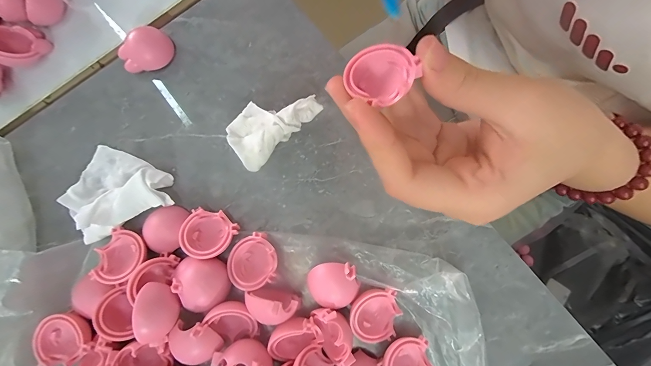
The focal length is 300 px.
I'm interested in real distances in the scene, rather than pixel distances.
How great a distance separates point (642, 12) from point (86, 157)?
13.47 inches

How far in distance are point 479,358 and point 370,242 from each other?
8.5 cm

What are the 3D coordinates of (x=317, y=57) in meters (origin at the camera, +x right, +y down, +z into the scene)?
(-0.006, -0.086, 0.207)

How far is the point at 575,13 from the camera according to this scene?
0.643ft

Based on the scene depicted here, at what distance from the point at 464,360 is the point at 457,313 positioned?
2.5 centimetres

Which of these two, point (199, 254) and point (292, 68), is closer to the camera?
point (199, 254)

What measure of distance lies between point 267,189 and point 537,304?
0.577ft

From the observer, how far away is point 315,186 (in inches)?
7.60

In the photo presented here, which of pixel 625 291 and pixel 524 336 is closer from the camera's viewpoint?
pixel 524 336

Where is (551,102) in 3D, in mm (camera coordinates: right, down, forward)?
(99, -35, 132)

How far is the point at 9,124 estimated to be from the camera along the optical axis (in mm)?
203

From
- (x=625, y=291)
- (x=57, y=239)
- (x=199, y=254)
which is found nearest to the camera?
(x=199, y=254)

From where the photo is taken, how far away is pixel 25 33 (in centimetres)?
20.3

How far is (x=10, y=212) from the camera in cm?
17.7

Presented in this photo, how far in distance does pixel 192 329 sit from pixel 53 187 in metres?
0.14

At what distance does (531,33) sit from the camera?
0.809 feet

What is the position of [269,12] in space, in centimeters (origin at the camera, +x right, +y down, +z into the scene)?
(-4.0, -12.1, 21.3)

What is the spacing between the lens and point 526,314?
0.18m

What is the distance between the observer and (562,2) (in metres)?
0.20

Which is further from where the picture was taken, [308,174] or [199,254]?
[308,174]

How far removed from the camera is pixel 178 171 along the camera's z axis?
197 millimetres

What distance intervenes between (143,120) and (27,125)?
0.08 meters

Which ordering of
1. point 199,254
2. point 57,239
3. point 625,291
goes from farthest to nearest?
point 625,291 → point 57,239 → point 199,254
